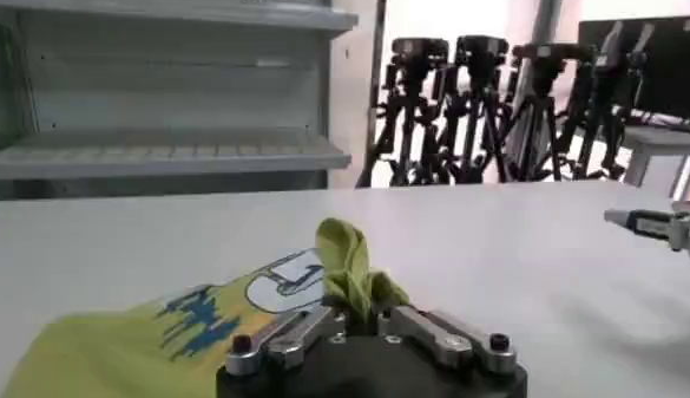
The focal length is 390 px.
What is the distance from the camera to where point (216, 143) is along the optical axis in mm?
1129

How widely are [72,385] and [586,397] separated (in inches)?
12.89

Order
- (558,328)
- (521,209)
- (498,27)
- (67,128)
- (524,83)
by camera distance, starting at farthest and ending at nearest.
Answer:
(498,27) > (524,83) > (67,128) > (521,209) > (558,328)

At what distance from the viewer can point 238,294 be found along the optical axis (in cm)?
32.3

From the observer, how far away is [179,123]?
4.142 ft

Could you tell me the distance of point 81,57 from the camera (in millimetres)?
1125

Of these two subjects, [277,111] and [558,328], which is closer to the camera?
[558,328]

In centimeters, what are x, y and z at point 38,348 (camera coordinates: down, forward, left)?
(9.7, 24.4, 20.0)

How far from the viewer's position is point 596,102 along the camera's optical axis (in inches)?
59.81

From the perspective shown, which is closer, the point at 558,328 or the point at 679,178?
the point at 558,328

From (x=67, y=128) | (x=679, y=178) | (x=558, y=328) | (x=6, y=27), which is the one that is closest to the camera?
(x=558, y=328)

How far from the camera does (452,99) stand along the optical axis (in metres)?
1.275

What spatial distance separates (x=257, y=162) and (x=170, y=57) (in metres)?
0.493

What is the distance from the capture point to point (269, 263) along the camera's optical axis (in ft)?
1.313

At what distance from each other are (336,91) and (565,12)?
1.221 metres

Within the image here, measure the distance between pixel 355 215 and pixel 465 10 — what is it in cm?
153.0

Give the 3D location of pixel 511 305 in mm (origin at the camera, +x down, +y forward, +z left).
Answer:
(97, 358, -152)

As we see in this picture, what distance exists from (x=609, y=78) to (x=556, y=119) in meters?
0.217

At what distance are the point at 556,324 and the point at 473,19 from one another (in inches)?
67.06

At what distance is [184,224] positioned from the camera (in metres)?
0.474

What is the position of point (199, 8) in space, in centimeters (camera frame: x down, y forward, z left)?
(-43.0, 87.5, 32.9)

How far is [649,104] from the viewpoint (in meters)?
1.678
